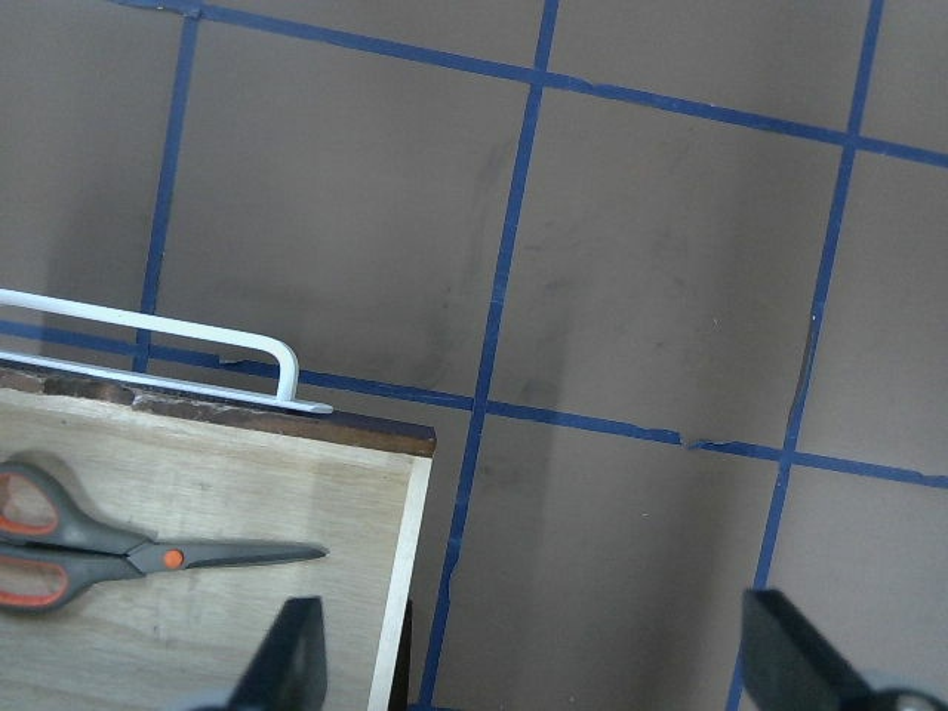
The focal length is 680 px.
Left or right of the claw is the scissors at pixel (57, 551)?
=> Left!
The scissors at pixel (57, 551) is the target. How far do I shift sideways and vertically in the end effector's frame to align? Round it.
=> The gripper should go 24 centimeters to the left and 7 centimeters down.
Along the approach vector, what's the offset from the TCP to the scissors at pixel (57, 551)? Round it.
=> I'd say 20 centimeters.
